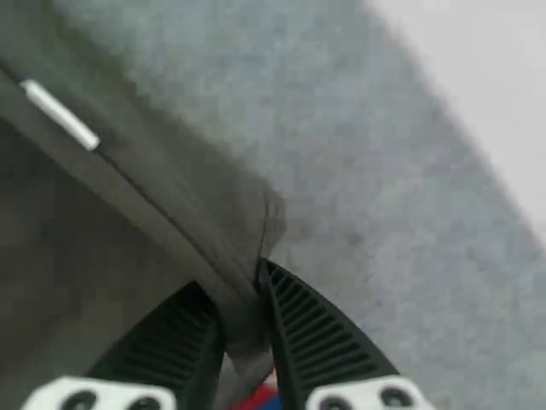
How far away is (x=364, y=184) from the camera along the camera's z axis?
255 mm

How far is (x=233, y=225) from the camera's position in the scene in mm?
196

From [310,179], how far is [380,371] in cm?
15.7

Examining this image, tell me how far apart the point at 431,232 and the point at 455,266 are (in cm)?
4.0

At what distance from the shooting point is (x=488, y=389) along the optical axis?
1.064 feet

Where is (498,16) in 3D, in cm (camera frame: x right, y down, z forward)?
(13.1, -11.4, 23.1)

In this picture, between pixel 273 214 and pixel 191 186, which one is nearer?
pixel 191 186

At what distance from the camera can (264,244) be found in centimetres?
20.8

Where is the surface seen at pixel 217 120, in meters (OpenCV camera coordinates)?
(-0.034, -0.044, 0.201)

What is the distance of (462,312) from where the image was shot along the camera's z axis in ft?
1.006

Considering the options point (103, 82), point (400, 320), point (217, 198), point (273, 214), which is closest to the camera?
point (103, 82)

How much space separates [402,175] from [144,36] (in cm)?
18.5

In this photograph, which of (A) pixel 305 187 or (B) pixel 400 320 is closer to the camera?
(A) pixel 305 187

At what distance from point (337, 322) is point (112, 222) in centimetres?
11.4

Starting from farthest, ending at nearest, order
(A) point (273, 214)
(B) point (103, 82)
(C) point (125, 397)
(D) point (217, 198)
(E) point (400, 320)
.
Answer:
1. (E) point (400, 320)
2. (A) point (273, 214)
3. (D) point (217, 198)
4. (B) point (103, 82)
5. (C) point (125, 397)

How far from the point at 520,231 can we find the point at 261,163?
0.886 ft

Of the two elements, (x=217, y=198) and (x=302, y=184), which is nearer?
(x=217, y=198)

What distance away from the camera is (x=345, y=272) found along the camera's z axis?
0.803 ft

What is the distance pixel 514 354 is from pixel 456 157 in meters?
0.190

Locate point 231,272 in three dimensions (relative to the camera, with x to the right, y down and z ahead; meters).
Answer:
(-0.015, 0.020, 0.118)

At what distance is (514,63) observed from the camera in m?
0.251

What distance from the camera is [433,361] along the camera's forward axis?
0.288 meters

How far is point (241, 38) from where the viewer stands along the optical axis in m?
0.210
